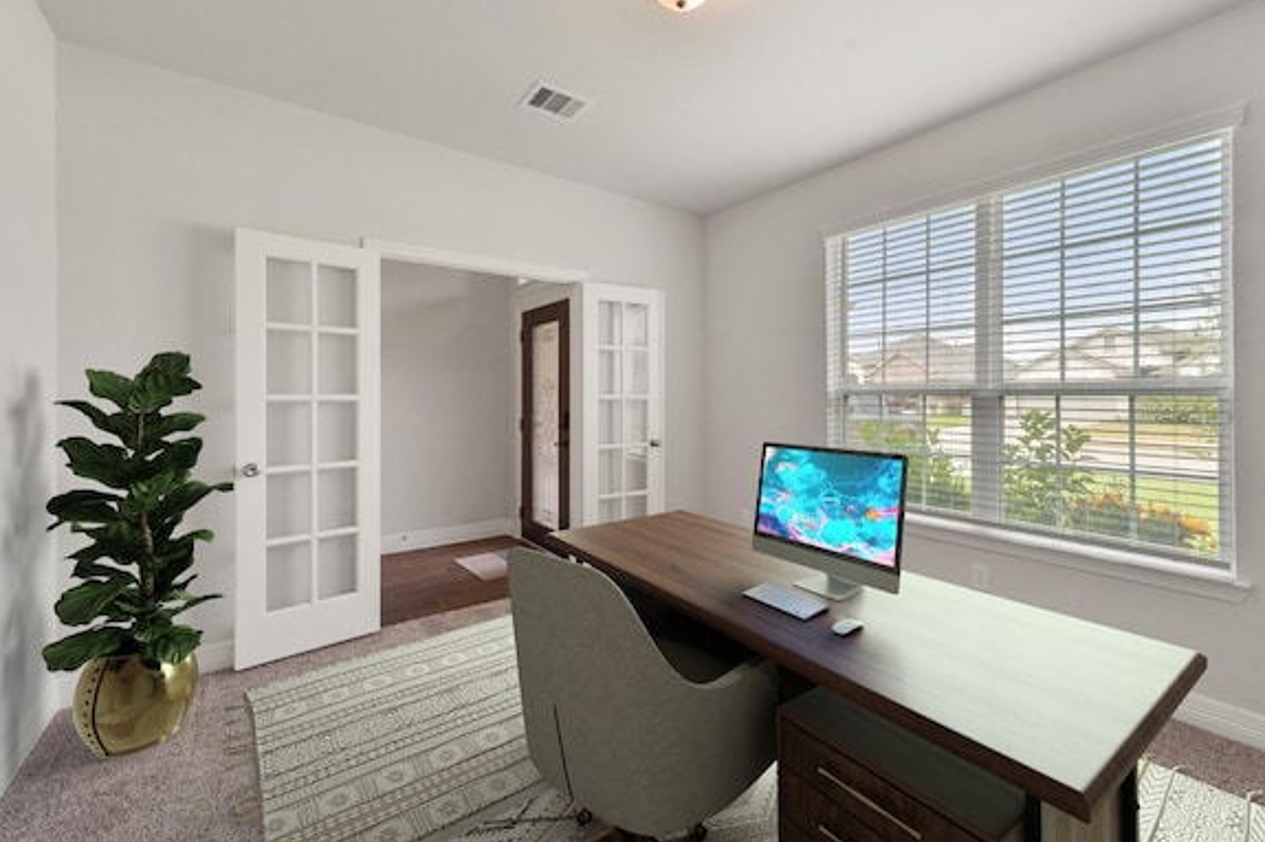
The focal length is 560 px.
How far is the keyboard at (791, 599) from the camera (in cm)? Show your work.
Edges: (753, 586), (823, 614)
Real span ≈ 20.0 cm
Apparent span = √((823 − 753)² + (614 − 586)²) = 75 px
Depth = focal length × real span / apparent span = 560 × 20.0 / 75 = 149.3 cm
